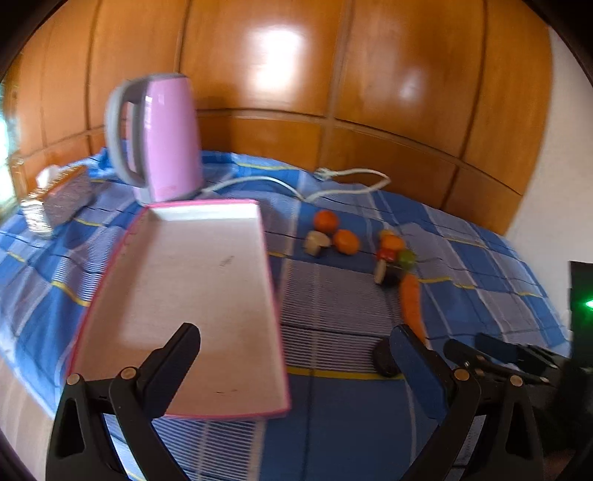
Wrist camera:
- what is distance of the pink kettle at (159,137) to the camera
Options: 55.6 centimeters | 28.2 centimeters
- 28.2 centimeters
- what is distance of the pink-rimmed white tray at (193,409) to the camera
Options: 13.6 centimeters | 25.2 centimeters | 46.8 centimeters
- 13.6 centimeters
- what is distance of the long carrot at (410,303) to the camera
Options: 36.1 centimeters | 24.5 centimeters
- 24.5 centimeters
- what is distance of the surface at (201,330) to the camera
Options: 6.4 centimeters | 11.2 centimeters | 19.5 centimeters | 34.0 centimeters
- 19.5 centimeters
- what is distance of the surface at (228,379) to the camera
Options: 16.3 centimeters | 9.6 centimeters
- 16.3 centimeters
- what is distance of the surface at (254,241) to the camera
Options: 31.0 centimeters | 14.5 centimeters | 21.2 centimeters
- 31.0 centimeters
